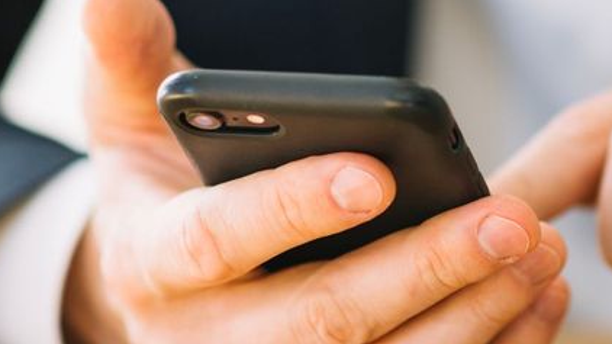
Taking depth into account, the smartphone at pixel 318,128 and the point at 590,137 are 11 centimeters apart.
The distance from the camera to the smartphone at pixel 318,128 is 48 centimeters.
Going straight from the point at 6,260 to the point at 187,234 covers 12 centimeters.
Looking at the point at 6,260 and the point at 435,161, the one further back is the point at 6,260.
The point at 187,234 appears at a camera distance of 50 centimeters.
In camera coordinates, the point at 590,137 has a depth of 57 centimeters.
